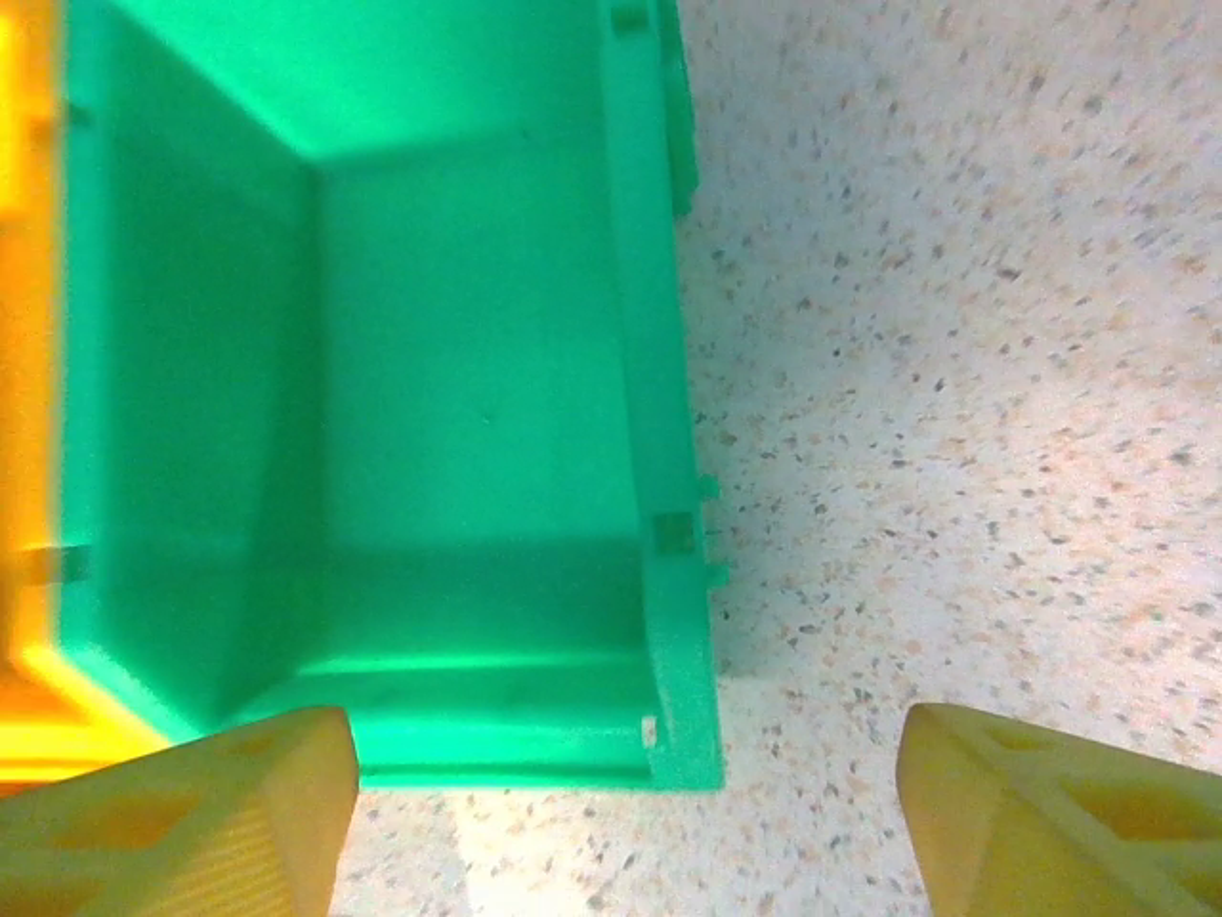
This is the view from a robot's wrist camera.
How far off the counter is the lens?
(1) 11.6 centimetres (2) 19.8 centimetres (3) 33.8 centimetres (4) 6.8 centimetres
2

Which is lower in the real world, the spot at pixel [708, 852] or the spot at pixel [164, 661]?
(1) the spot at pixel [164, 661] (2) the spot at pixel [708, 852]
2

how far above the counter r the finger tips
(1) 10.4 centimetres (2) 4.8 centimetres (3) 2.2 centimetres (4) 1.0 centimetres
1

